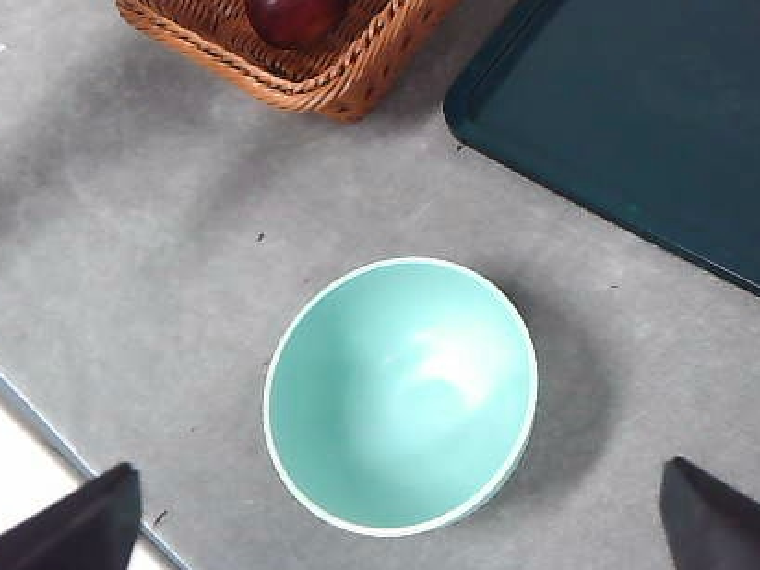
- the teal bowl @ (403, 395) forward offset from the gripper tips along the approach axis (inches): 9.9
